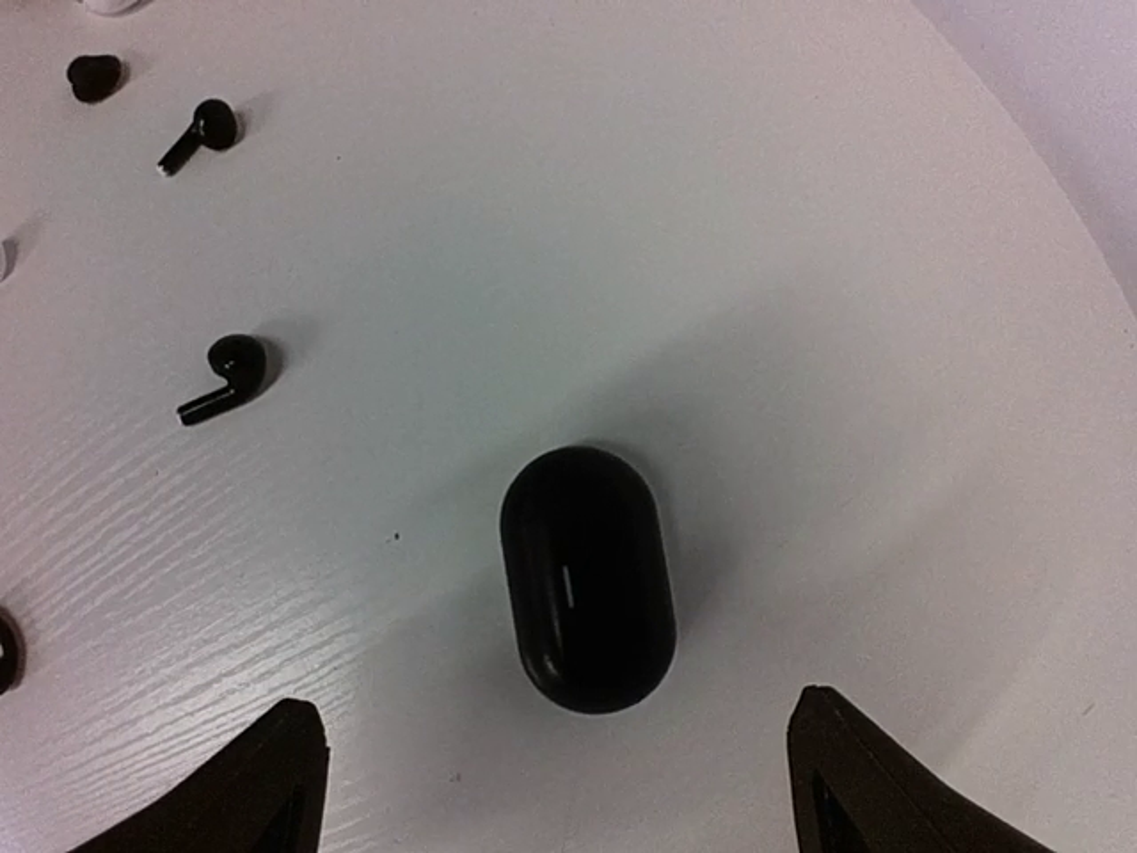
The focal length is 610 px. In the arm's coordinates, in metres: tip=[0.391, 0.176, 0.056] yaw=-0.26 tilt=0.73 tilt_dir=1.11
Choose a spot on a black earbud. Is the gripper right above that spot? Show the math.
Black earbud: at (238, 356)
Spot straight below the gripper: (512, 682)
Offset right in the image ~ -0.075 m
Offset up in the image ~ 0.084 m
Image right, in the arm's axes = (cos(yaw), sin(yaw)) = (cos(-0.26), sin(-0.26)) = (0.966, -0.257)
Image up, in the arm's axes = (-sin(yaw), cos(yaw)) = (0.257, 0.966)
Move = offset right * image right + offset up * image up = -0.075 * (0.966, -0.257) + 0.084 * (0.257, 0.966) = (-0.051, 0.100) m
Target = tip + move = (0.391, 0.176) + (-0.051, 0.100) = (0.340, 0.276) m
Distance to move = sqrt((-0.051)**2 + 0.100**2) = 0.112 m
Lined up (within 0.02 m)? 0.112 >= 0.02, so no
